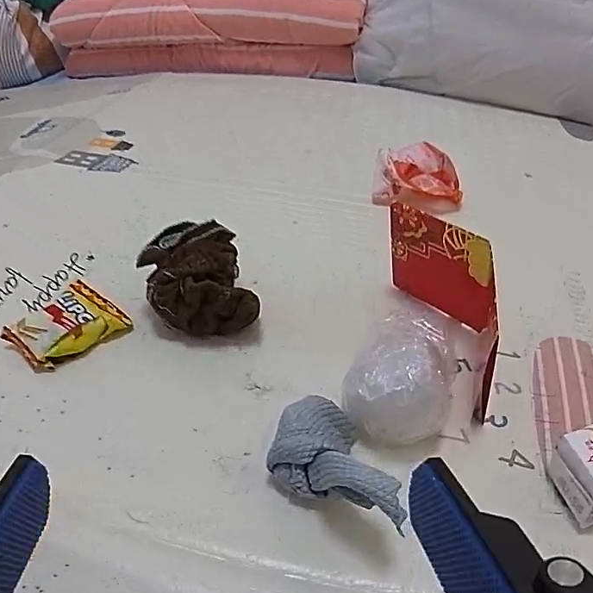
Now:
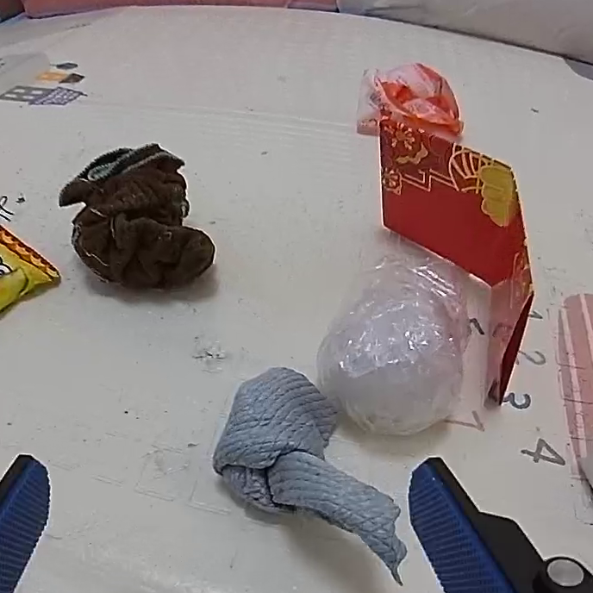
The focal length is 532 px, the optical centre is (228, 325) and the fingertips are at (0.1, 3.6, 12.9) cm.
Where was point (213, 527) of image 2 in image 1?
[265, 512]
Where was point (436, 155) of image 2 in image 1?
[433, 231]
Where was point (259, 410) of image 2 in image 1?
[301, 423]
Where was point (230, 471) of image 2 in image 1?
[279, 468]
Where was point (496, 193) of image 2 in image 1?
[479, 260]
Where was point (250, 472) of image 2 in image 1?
[295, 467]
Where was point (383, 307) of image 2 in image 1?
[390, 349]
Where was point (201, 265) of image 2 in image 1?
[250, 318]
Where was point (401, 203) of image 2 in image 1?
[406, 268]
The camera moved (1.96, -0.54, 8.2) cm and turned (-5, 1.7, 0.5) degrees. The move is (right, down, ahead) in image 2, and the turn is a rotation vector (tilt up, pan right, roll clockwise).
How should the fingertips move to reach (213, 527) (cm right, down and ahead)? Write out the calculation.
Same point in image 1: (265, 512)
Lens distortion: small
With the camera's turn undone = (265, 512) rotated by (5, -1.7, -0.5) degrees = (250, 461)
Parallax in y = 461 − 527 = -66 px
Pixels from centre = 461 − 325 = 136 px
Depth = (focal length × move down − pixels from centre × move ahead) ÷ parallax = (532 × (-0.54) − 136 × 8.2) ÷ (-66) = (-287.28 − 1115.2) ÷ (-66) = -1402.48 ÷ (-66) = 21.2 cm
Right of the camera ≈ -0.6 cm
Down from the camera ≈ 8.5 cm
From the fingertips = (right, down, depth) − fingertips = (-0.6, 8.5, 21.2) − (0.1, 3.6, 12.9) = (-0.7, 4.9, 8.3) cm
Would closing now pinch that exact spot? no
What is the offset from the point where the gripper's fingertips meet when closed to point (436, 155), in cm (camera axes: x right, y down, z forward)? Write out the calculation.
Same point in image 1: (433, 231)
Lens distortion: too large to triangulate
Depth ≈ 25.9 cm
Right of the camera ≈ 11.1 cm
Down from the camera ≈ -9.1 cm
From the fingertips = (right, down, depth) − fingertips = (11.1, -9.1, 25.9) − (0.1, 3.6, 12.9) = (11.0, -12.7, 13.0) cm
Would closing now pinch that exact spot? no
